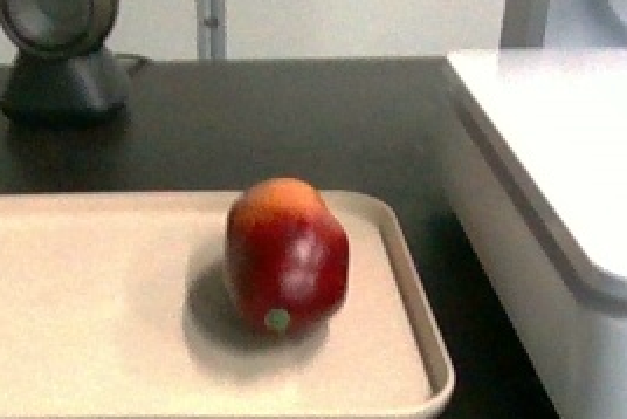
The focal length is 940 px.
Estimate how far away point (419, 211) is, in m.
0.573
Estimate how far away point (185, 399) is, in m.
0.419
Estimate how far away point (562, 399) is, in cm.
36.9
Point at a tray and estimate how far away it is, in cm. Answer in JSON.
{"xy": [12, 317], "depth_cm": 48.0}
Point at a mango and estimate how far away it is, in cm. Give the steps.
Pixel: (286, 256)
Edges: (225, 257), (349, 257)
Apparent size = 349 - 225 = 124 px
Actual size: about 5.8 cm
Depth = focal length * actual size / apparent size = 940 * 5.8 / 124 = 44.0 cm
